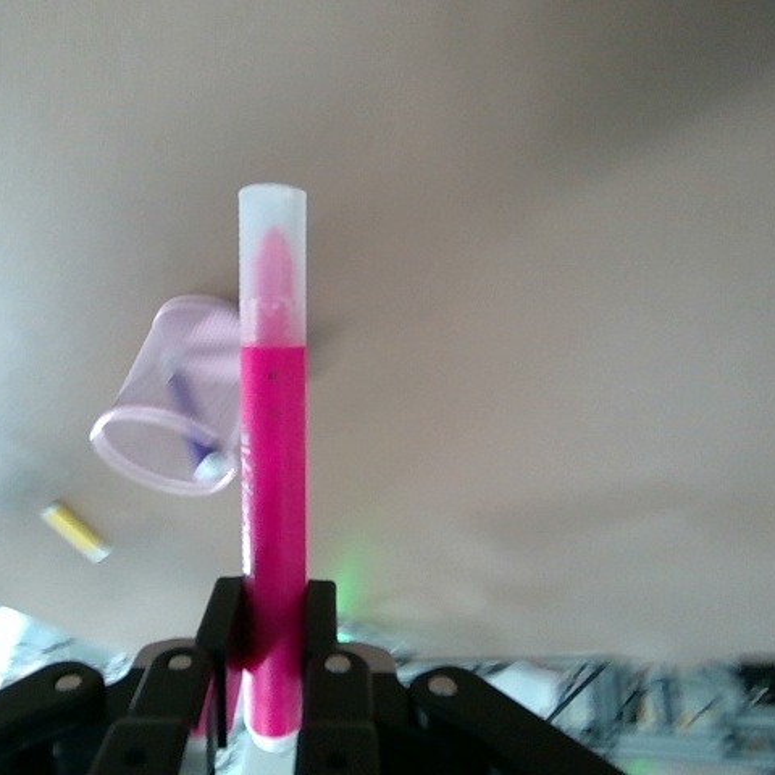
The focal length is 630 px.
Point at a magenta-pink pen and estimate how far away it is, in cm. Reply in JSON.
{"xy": [272, 210], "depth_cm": 14.1}
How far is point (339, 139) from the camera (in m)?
0.302
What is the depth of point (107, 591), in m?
1.021
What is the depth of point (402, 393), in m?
0.448
